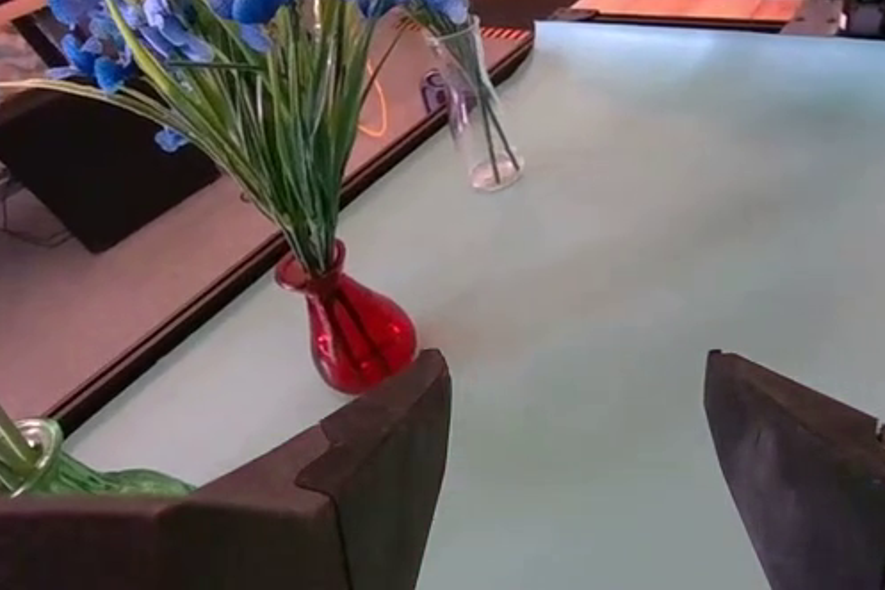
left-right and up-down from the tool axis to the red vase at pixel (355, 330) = 12 cm to the left, 10 cm down.
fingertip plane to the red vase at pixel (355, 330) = 23 cm.
